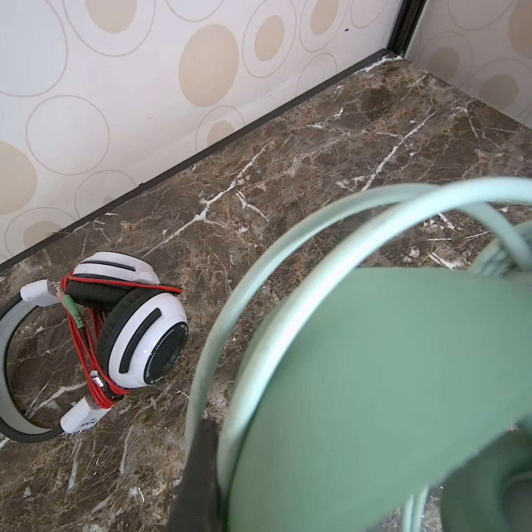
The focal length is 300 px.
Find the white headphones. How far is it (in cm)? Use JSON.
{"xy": [129, 351], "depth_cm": 26.8}
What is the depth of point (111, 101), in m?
0.40
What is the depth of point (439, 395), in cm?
5.4
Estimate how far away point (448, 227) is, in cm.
39.6
